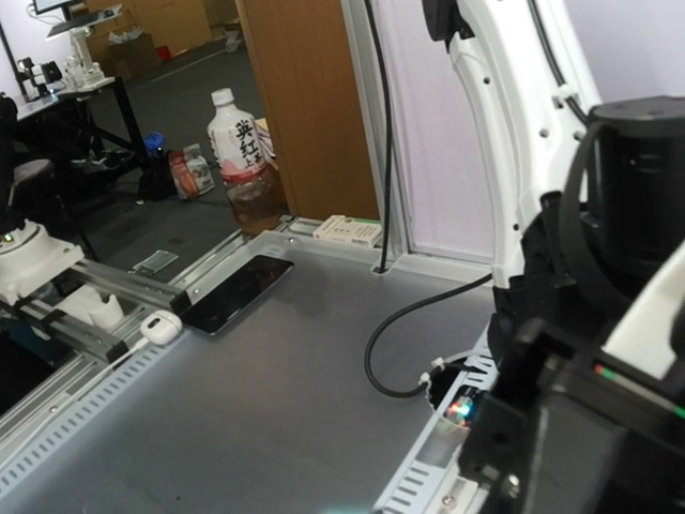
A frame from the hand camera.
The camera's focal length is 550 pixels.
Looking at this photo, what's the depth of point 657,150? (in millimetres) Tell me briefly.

Close to 162 millimetres.

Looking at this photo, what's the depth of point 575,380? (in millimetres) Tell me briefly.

Close to 132 millimetres.

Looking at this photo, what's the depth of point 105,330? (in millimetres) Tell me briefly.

Close to 709 millimetres.

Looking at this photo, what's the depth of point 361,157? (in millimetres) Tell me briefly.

Close to 1440 millimetres.

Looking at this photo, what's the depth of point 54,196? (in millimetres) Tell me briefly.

Close to 2956 millimetres.

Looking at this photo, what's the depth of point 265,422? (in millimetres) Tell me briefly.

Close to 523 millimetres.

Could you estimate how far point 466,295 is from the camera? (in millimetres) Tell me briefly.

Roughly 635 millimetres from the viewpoint.

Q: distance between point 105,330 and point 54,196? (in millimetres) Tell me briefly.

I'd say 2650 millimetres.

